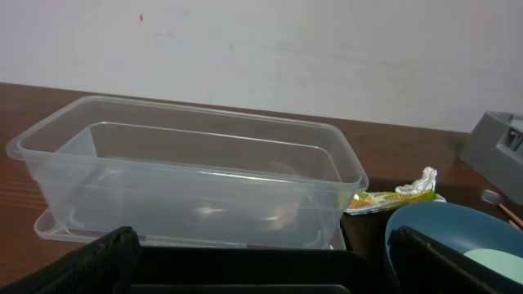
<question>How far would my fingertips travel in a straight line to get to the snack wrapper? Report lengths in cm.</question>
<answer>31 cm.</answer>
